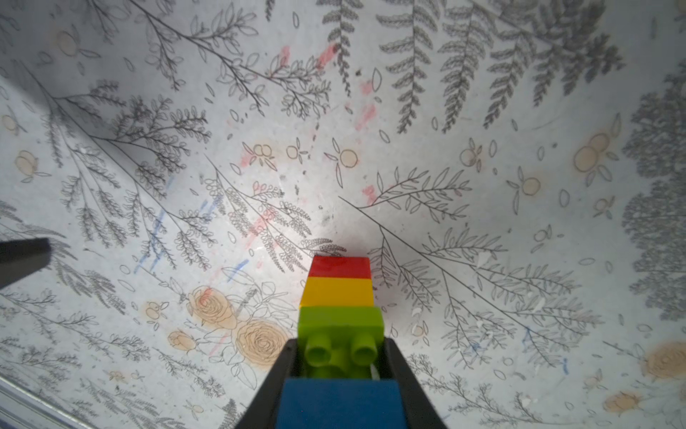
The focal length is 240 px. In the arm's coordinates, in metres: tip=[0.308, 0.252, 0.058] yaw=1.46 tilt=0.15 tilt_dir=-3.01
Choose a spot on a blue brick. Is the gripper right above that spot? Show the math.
Blue brick: at (340, 403)
Going straight down, the gripper lands at: (341, 351)
Offset right in the picture ≈ 0.001 m
Offset up in the picture ≈ 0.014 m, after correcting for the viewing angle (in raw pixels, the point is below the landing spot)
Picture right, in the arm's axes = (cos(yaw), sin(yaw)) = (cos(1.46), sin(1.46)) = (0.111, 0.994)
Picture up, in the arm's axes = (-sin(yaw), cos(yaw)) = (-0.994, 0.111)
Move = offset right · picture right + offset up · picture up = 0.001 · (0.111, 0.994) + 0.014 · (-0.994, 0.111) = (-0.014, 0.003) m
Goal = tip + move = (0.308, 0.252) + (-0.014, 0.003) = (0.294, 0.255) m
Length of the move = √((-0.014)² + 0.003²) = 0.014 m
Lined up (within 0.02 m)? 0.014 < 0.02, so yes
